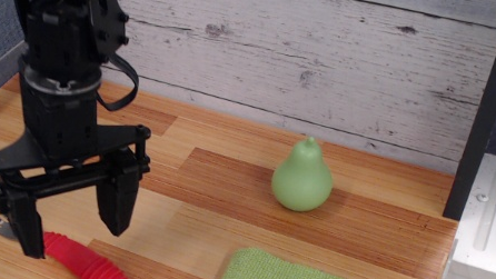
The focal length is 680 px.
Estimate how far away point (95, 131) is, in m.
0.373
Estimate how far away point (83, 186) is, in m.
0.400
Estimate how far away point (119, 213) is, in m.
0.415
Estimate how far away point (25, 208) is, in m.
0.376
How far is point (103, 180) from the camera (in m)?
0.405
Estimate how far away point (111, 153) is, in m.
0.407
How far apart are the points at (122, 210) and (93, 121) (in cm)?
6.7
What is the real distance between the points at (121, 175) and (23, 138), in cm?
5.9
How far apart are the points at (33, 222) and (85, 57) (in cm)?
10.1
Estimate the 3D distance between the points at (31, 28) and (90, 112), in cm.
5.4
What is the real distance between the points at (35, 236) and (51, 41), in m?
0.116
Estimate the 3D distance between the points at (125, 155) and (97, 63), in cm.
6.2
